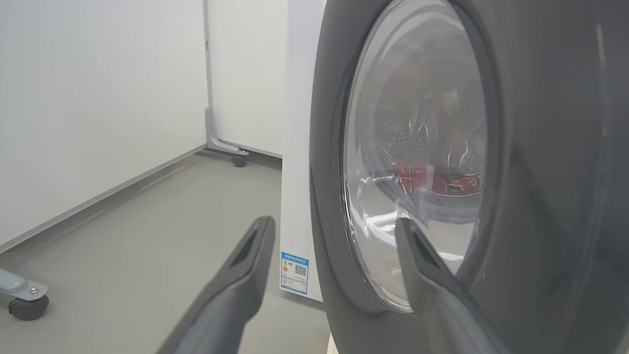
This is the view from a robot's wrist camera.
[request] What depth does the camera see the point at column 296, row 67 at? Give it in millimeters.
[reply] 462 millimeters
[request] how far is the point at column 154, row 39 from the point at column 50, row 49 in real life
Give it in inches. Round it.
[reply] 11 inches
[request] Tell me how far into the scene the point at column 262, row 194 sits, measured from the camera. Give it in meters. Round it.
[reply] 1.09 meters
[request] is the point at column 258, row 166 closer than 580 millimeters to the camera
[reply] no
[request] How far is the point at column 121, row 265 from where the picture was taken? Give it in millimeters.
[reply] 747 millimeters
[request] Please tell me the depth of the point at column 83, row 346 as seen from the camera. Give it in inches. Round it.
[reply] 22 inches
